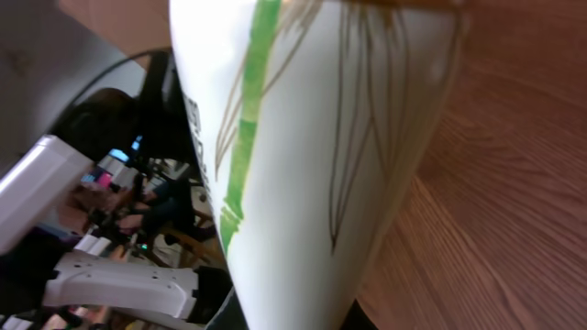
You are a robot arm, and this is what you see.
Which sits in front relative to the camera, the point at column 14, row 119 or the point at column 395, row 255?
point at column 395, row 255
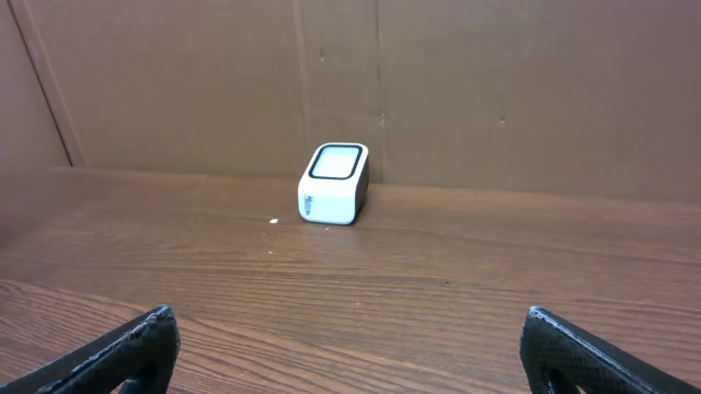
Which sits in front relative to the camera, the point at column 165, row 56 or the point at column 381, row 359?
point at column 381, row 359
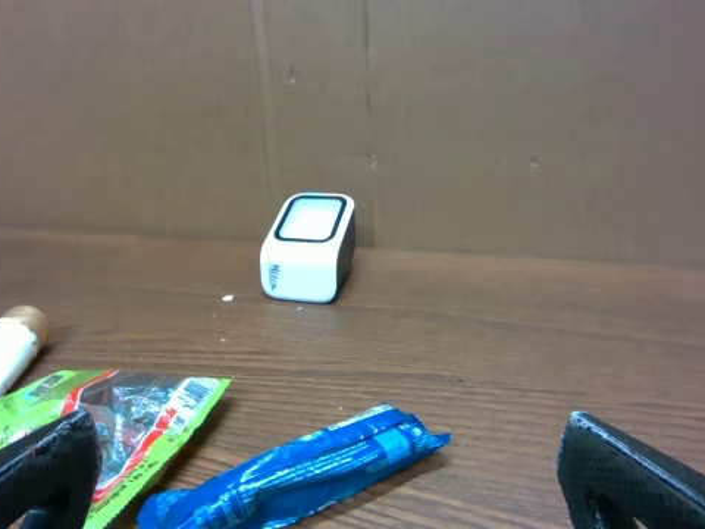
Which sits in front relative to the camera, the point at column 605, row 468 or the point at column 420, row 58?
point at column 605, row 468
